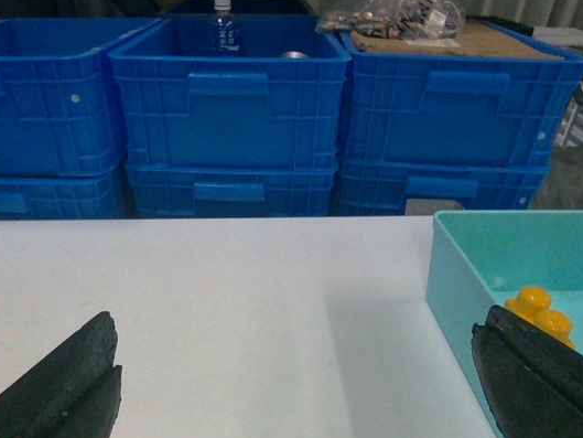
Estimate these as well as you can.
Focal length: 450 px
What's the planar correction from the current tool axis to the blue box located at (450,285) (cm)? The sideways and vertical offset from the gripper's axis to the blue box located at (450,285) is 16.6 cm to the right and 19.3 cm down.
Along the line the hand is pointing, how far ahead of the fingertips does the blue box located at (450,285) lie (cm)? 24.6 cm ahead.
